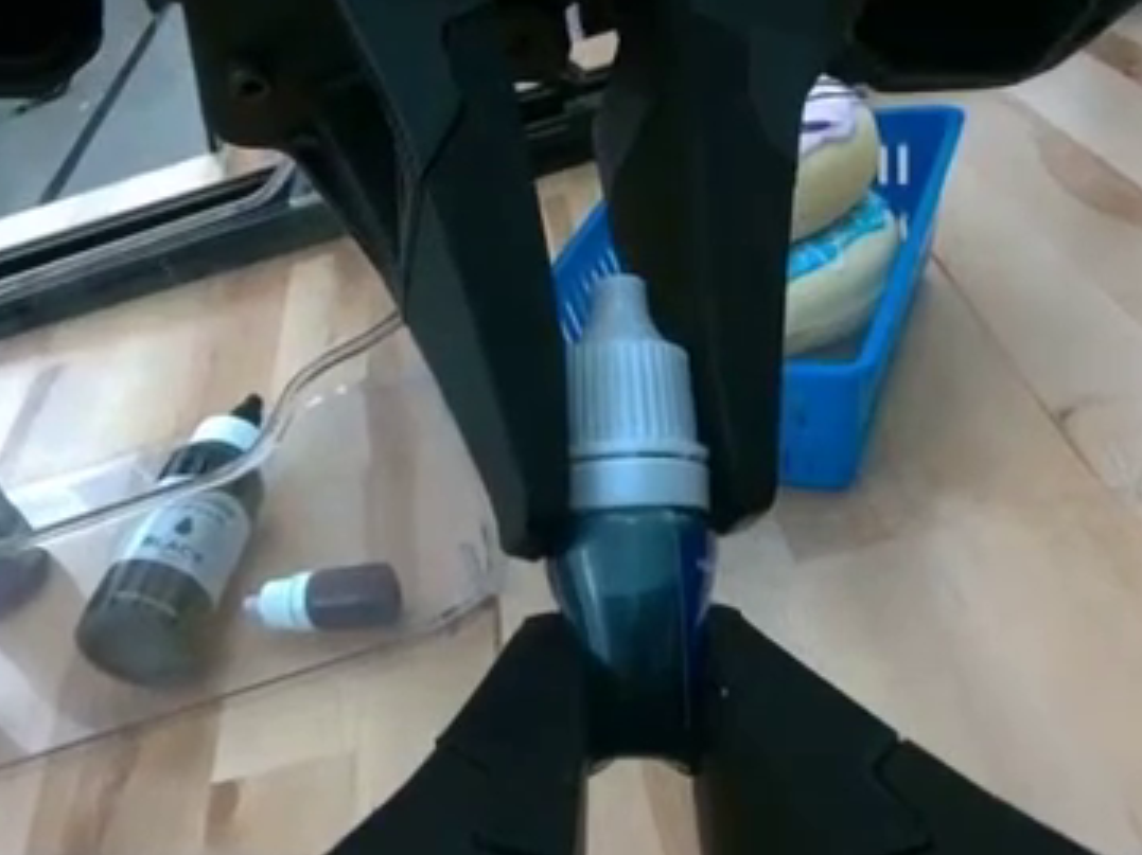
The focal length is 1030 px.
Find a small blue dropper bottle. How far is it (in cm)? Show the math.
Position in the image: (634, 570)
Endpoints: (576, 514), (709, 525)
Size in pixels = sqrt((709 - 576)^2 + (525 - 514)^2) = 133 px
Actual size: about 1.2 cm
Depth = focal length * actual size / size in pixels = 1030 * 1.2 / 133 = 9.3 cm
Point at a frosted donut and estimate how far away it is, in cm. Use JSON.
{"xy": [838, 125], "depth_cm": 29.2}
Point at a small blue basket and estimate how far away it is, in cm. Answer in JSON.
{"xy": [831, 386], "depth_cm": 27.3}
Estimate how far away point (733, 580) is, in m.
0.296
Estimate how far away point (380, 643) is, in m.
0.308
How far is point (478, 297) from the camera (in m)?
0.096
